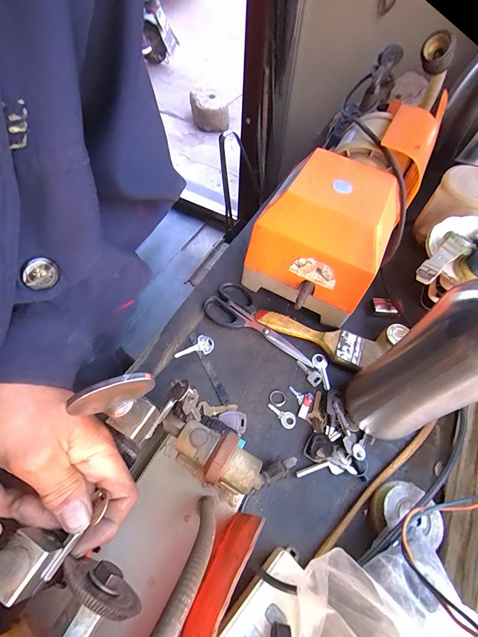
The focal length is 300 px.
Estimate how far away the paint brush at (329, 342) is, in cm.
41.1
